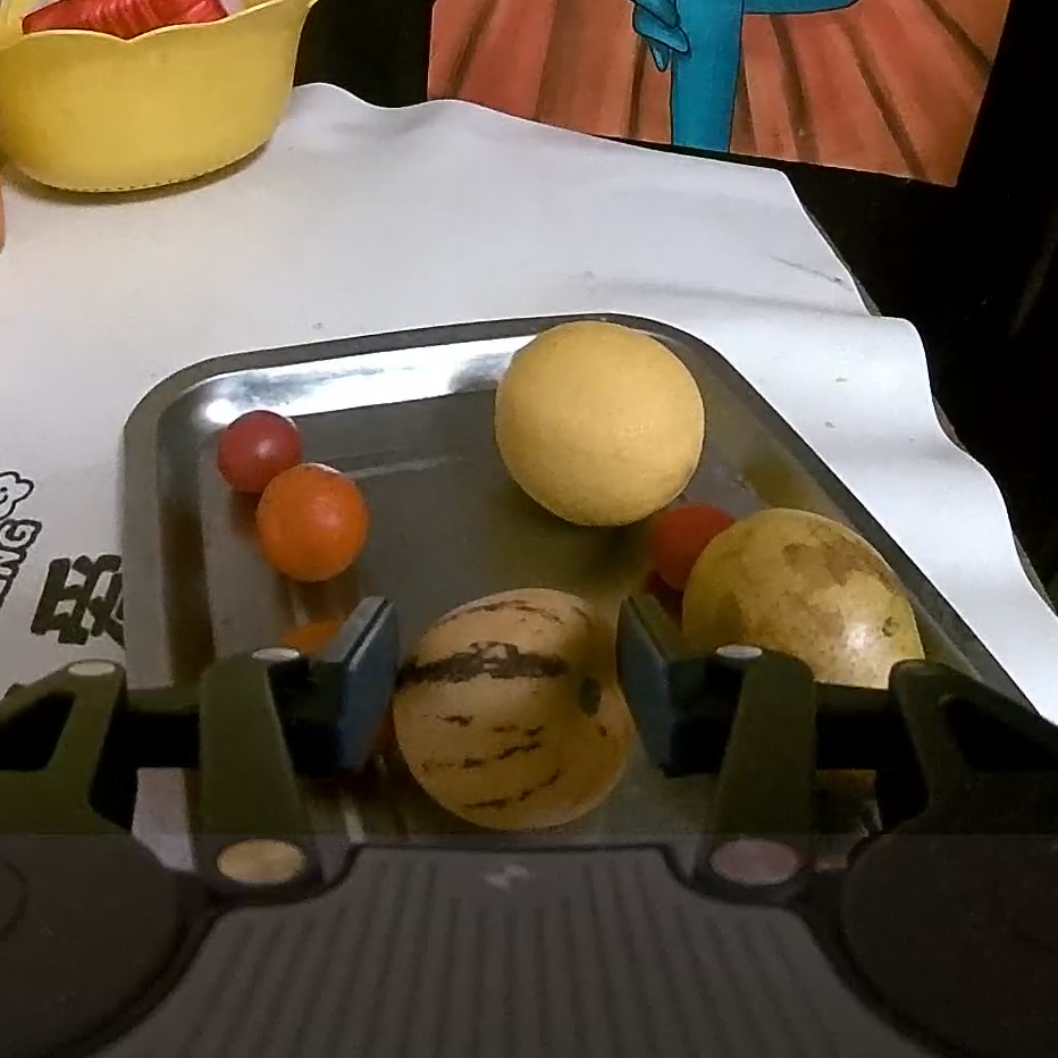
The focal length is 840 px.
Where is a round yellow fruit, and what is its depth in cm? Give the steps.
Location: (598, 412)
Opposite edges: (495, 423), (704, 423)
Apparent size = 704 - 495 = 209 px
Actual size ≈ 5.7 cm
Depth = focal length · actual size / apparent size = 840 · 5.7 / 209 = 22.9 cm
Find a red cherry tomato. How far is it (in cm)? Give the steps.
Location: (258, 443)
Opposite edges: (222, 475), (292, 423)
Apparent size = √((292 - 222)² + (475 - 423)²) = 87 px
Actual size ≈ 2.6 cm
Depth = focal length · actual size / apparent size = 840 · 2.6 / 87 = 25.1 cm
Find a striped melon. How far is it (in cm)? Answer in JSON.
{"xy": [510, 710], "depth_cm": 14.2}
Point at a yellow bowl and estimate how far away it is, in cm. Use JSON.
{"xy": [87, 110], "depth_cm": 34.0}
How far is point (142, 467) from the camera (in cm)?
22.8
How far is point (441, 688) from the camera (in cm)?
14.7
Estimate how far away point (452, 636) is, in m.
0.15
